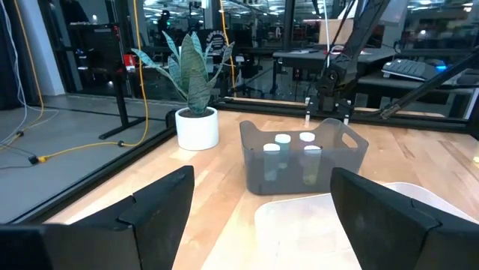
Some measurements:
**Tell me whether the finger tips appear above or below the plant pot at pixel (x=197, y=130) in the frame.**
In the frame, the finger tips are below the plant pot at pixel (x=197, y=130).

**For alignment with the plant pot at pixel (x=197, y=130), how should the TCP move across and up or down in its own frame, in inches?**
You'd move 4.3 in to the left and 4.4 in down.

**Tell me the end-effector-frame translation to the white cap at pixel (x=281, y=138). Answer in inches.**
The hand-frame displacement from the fingertips to the white cap at pixel (x=281, y=138) is 2.4 in to the right, 3.8 in down and 12.4 in forward.

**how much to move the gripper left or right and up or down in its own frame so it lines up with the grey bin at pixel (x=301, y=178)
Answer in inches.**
The sideways and vertical offset from the gripper's axis to the grey bin at pixel (x=301, y=178) is 3.3 in to the right and 5.4 in down.

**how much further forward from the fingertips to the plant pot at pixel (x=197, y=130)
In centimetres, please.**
Roughly 41.4 cm ahead of the tips.

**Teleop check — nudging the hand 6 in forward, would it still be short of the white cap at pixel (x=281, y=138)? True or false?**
True

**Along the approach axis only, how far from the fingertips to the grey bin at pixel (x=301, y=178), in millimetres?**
242 mm in the pointing direction.

